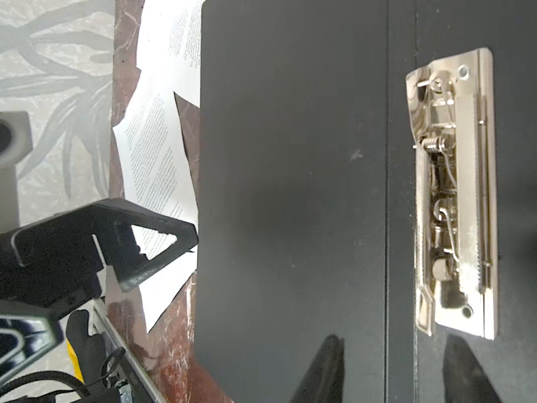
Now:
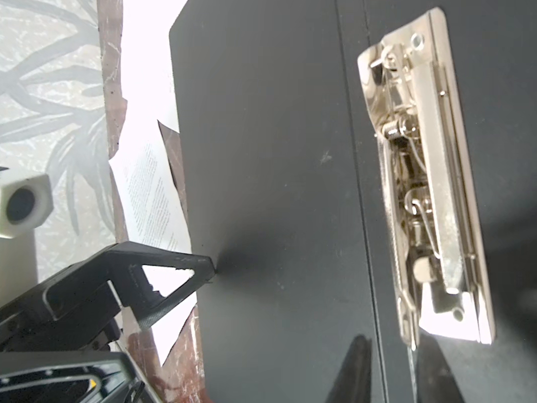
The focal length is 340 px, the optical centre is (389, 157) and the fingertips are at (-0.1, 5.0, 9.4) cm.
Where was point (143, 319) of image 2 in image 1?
[124, 281]
